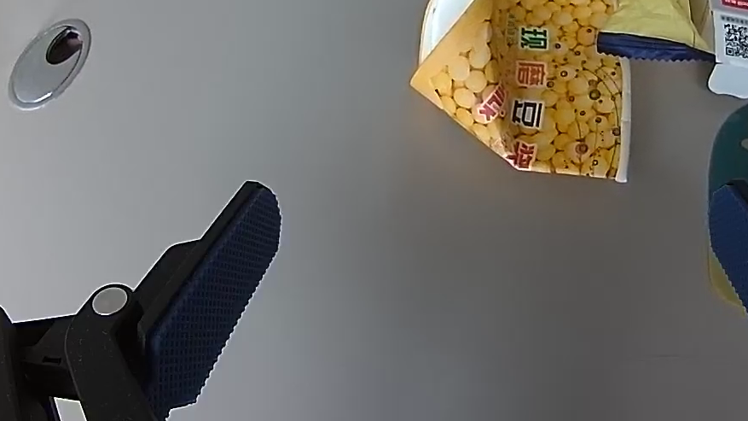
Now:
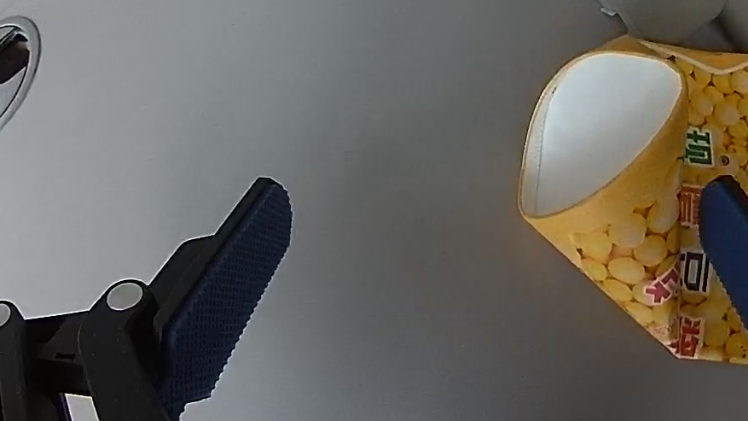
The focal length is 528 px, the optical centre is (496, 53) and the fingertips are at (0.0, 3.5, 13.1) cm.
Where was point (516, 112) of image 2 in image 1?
[418, 30]
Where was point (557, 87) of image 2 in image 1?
[433, 4]
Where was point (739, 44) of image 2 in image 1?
out of view
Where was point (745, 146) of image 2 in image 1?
[574, 36]
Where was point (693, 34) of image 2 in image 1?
out of view
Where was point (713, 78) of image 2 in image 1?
out of view
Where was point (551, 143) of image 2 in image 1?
[431, 38]
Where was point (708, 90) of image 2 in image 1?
[548, 4]
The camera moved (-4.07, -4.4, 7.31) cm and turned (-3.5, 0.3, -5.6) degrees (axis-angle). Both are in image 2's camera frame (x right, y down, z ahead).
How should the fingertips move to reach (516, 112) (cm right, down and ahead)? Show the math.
Same point in image 1: (418, 30)
Lens distortion: small
Without the rotation = (418, 30) rotated by (3.5, -0.3, 5.6) degrees = (419, -10)
Disparity in y = -10 − 112 = -122 px
Pixels from centre = -10 − 53 = -63 px
Depth = (focal length × move down − pixels from centre × move ahead) ÷ disparity = (528 × (-4.4) − (-63) × 7.31) ÷ (-122) = (-2323.2 − (-460.53)) ÷ (-122) = -1862.67 ÷ (-122) = 15.3 cm
Right of the camera = (x − centre x) × depth ÷ focal length = (516 − 496) × 15.3 ÷ 528 = 0.6 cm
Down from the camera = (y − centre y) × depth ÷ focal length = (112 − 53) × 15.3 ÷ 528 = 1.7 cm
Offset = (right, down, depth) − fingertips = (0.6, 1.7, 15.3) − (0.0, 3.5, 13.1) = (0.6, -1.8, 2.2) cm
If I closed now, would that point be between the fingertips? no
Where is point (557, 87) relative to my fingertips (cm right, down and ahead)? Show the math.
Same point in image 1: (433, 4)
Lens distortion: small
Without the rotation = (433, 4) rotated by (3.5, -0.3, 5.6) degrees = (436, -35)
Disparity in y = -35 − 87 = -122 px
Pixels from centre = -35 − 53 = -88 px
Depth = (focal length × move down − pixels from centre × move ahead) ÷ disparity = (528 × (-4.4) − (-88) × 7.31) ÷ (-122) = (-2323.2 − (-643.28)) ÷ (-122) = -1679.92 ÷ (-122) = 13.8 cm
Right of the camera = (x − centre x) × depth ÷ focal length = (557 − 496) × 13.8 ÷ 528 = 1.6 cm
Down from the camera = (y − centre y) × depth ÷ focal length = (87 − 53) × 13.8 ÷ 528 = 0.9 cm
Offset = (right, down, depth) − fingertips = (1.6, 0.9, 13.8) − (0.0, 3.5, 13.1) = (1.6, -2.6, 0.7) cm
If I closed now, would that point be between the fingertips? no
